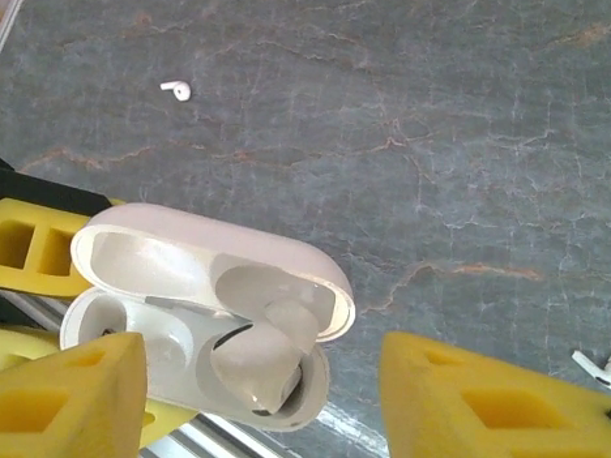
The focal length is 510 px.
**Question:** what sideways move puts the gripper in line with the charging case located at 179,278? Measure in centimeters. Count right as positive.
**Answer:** -1.8

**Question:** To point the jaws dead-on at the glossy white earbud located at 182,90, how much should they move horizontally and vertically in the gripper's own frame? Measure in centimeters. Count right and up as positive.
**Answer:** -7.1, -6.9

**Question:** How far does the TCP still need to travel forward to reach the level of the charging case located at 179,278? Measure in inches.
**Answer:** 0.7

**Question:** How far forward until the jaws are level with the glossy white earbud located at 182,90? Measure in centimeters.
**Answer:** 37.2

